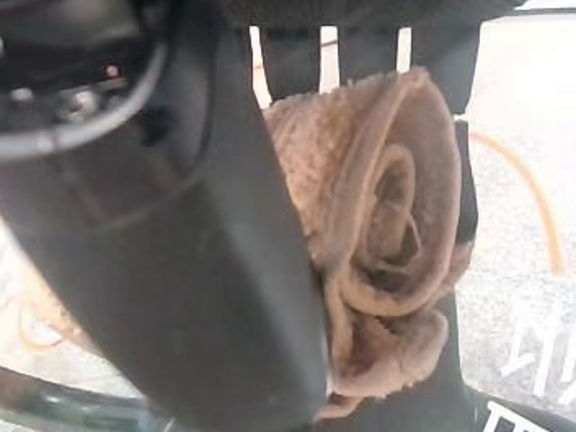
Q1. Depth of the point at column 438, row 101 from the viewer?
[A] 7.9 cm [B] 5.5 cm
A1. A

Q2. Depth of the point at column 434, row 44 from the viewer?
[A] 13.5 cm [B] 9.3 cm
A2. B

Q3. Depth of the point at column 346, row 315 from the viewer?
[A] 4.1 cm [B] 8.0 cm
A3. B

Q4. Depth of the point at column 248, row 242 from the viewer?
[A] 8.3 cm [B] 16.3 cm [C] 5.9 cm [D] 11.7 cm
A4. C

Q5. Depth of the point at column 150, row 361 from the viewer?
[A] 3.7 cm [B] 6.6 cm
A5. B

